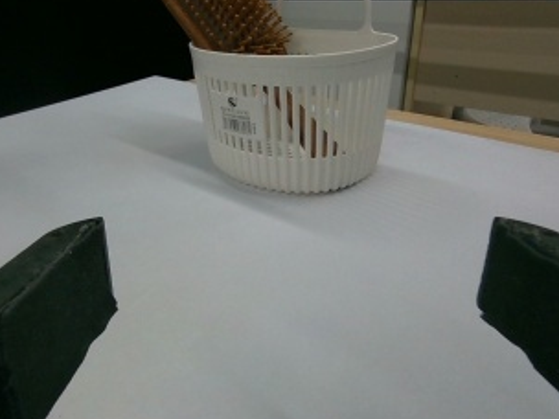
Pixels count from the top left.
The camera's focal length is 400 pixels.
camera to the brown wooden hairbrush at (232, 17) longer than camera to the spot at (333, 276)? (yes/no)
yes
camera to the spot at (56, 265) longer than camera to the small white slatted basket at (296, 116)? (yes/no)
no
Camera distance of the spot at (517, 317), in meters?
0.085
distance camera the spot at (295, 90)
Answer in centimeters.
25.6
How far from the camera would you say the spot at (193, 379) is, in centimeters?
16.9
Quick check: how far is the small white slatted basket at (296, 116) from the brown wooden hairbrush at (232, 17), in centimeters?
11.0
